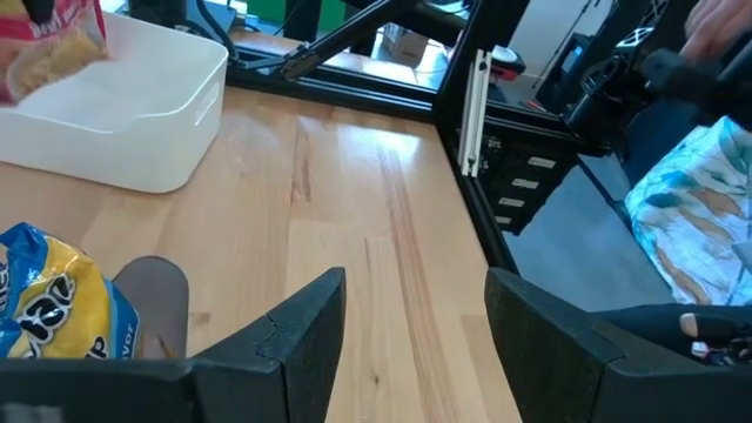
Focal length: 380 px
- Shift the hand to face the Beef Flavor packet located at (68, 317): how much over and up or down?
A) 0.123 metres right; 0.027 metres up
B) 0.123 metres left; 0.027 metres up
C) 0.123 metres right; 0.027 metres down
D) 0.123 metres left; 0.027 metres down
- D)
- The Beef Flavor packet located at (68, 317) is how far from the camera?
A) 0.137 metres
B) 0.443 metres
C) 0.246 metres
- A)
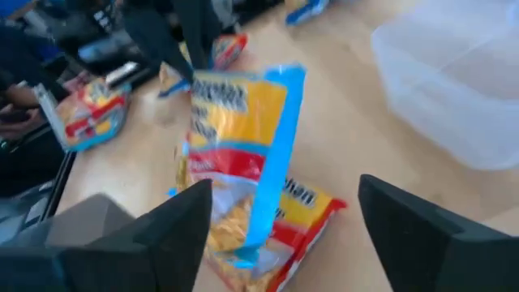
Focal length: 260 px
- Shift the hand to face the packet located at (298, 15): how much over and up or down?
A) 0.057 metres left; 0.107 metres up
B) 0.057 metres left; 0.107 metres down
C) 0.057 metres right; 0.107 metres down
D) 0.057 metres right; 0.107 metres up
- D)
- The packet located at (298, 15) is how far from the camera?
A) 0.649 metres
B) 0.924 metres
C) 0.456 metres
- C)
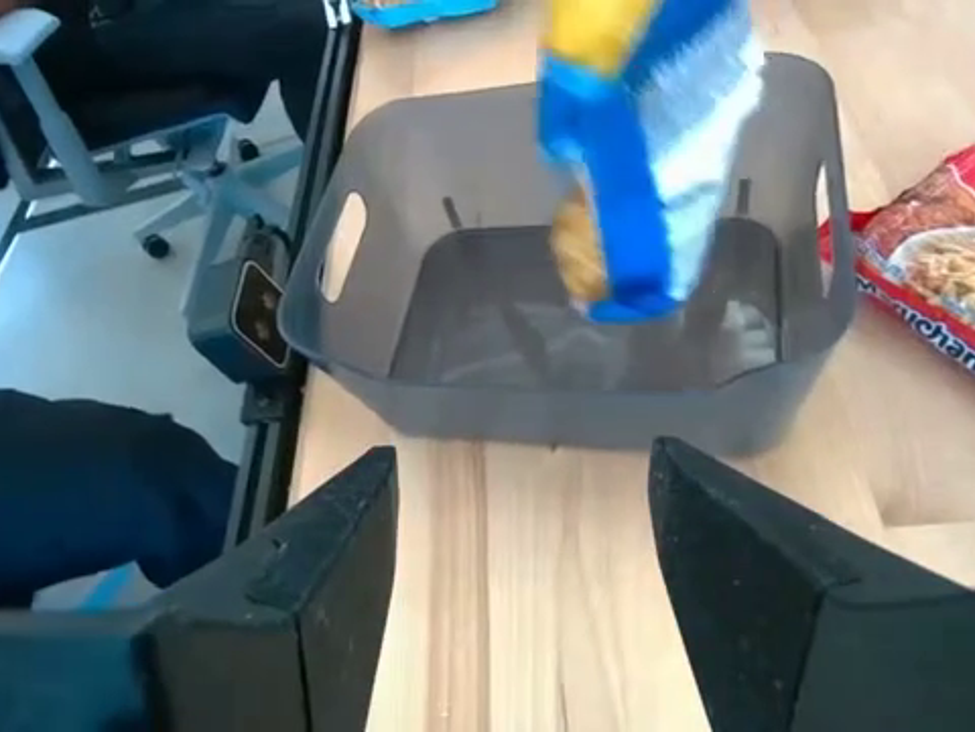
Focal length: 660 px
- The dark grey plastic bin located at (451, 338) is how far from the camera?
A) 0.033 metres
B) 0.071 metres
C) 0.327 metres
D) 0.153 metres
- C)
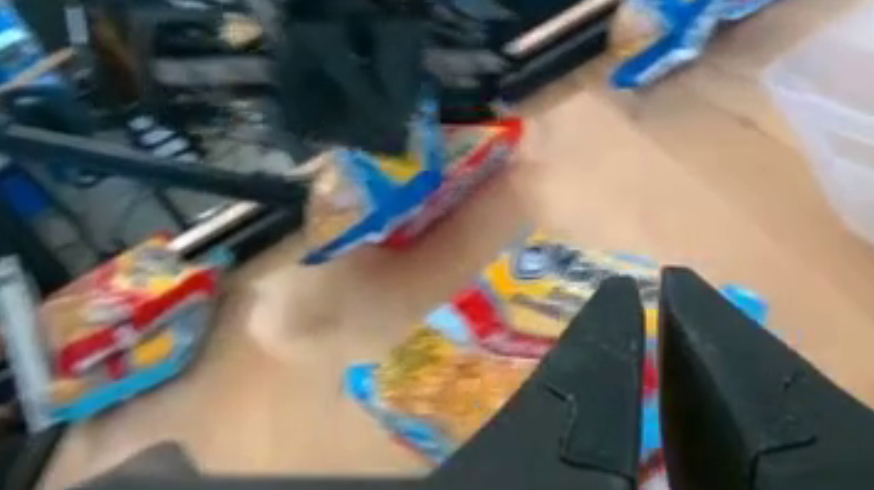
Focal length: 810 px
- The Beef Flavor packet located at (380, 194) is how far from the camera?
A) 1.638 metres
B) 0.940 metres
C) 0.540 metres
- C)
